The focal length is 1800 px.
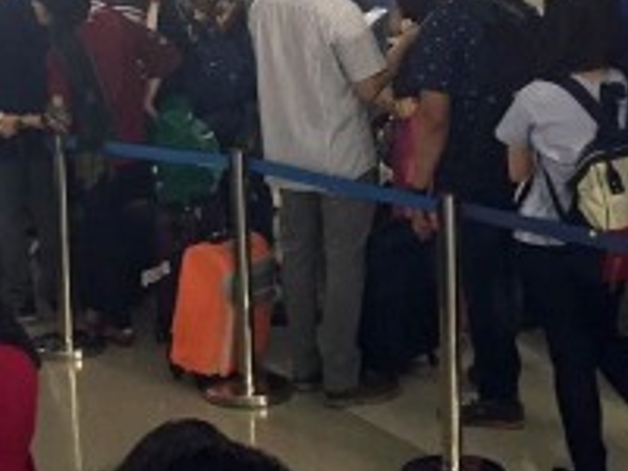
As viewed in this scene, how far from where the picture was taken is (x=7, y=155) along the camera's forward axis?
7.48m

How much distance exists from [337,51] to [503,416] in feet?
4.58

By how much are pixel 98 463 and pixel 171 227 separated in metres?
1.76

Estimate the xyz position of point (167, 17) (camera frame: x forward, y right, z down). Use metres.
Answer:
(7.60, -0.62, -0.92)

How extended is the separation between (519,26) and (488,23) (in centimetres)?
11

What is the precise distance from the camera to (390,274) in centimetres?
670

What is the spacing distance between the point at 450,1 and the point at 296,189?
1.01m

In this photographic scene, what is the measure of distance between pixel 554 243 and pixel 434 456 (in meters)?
0.89

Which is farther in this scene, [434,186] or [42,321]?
[42,321]

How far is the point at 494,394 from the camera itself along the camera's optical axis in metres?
6.43

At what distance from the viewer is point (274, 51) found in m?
6.41

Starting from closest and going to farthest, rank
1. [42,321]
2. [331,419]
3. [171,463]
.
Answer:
[171,463] → [331,419] → [42,321]

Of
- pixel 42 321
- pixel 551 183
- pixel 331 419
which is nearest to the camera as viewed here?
pixel 551 183

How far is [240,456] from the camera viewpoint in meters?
2.45

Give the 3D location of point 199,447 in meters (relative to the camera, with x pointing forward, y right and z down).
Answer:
(2.44, -0.16, 0.29)

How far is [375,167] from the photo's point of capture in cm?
648

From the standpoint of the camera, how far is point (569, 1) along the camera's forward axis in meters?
5.39

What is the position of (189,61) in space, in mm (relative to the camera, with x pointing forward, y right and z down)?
(7168, -494, -692)

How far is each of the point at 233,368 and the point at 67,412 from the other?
656 millimetres

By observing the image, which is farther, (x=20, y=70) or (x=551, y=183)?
(x=20, y=70)

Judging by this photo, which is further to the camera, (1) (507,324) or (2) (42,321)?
(2) (42,321)

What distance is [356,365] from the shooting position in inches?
262

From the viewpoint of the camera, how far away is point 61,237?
7.40m
